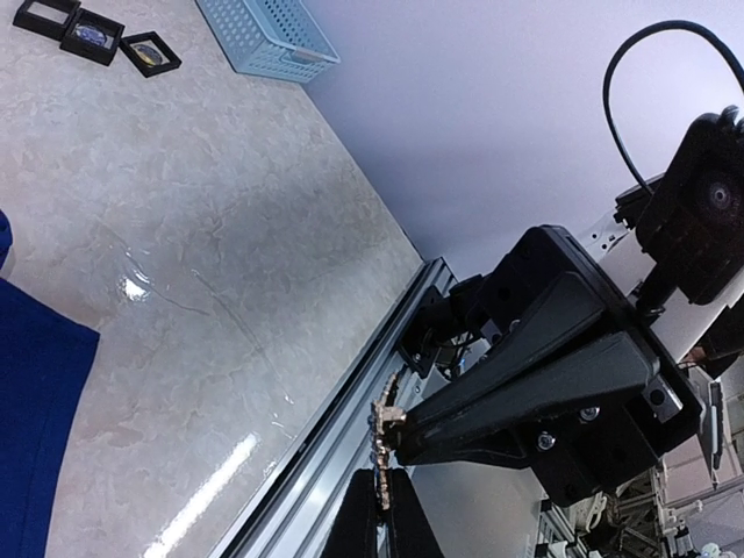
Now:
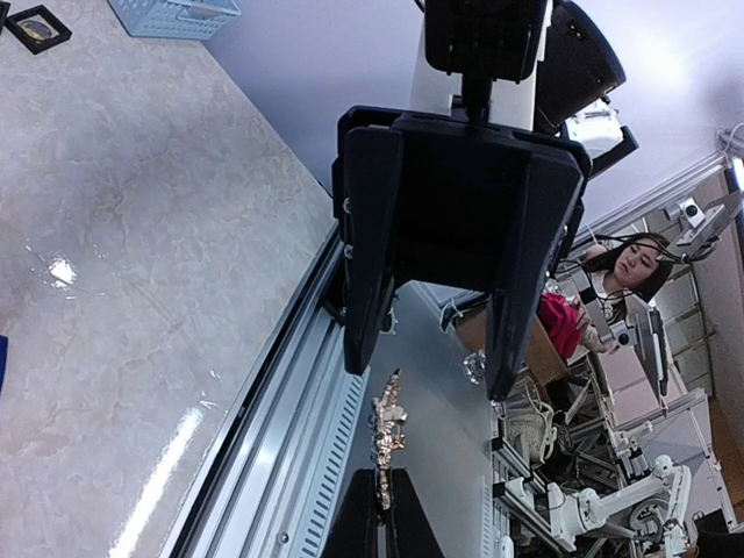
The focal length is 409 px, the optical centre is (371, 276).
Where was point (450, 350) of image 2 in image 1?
hidden
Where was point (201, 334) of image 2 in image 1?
[282, 360]
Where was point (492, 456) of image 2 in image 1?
[540, 517]
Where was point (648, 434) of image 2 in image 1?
[697, 513]
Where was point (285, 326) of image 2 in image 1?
[359, 365]
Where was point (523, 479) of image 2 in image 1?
[567, 543]
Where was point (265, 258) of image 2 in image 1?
[348, 298]
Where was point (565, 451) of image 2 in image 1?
[611, 522]
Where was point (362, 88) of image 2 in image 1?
[451, 144]
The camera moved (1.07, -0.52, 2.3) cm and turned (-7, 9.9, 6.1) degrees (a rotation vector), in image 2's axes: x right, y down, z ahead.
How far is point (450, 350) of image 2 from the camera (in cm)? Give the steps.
In image 1: hidden, so can't triangulate
Depth by eye ≈ 81.4 cm
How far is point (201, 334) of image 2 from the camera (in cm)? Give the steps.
In image 1: (282, 360)
Lens distortion: too large to triangulate
Depth by eye ≈ 36.2 cm
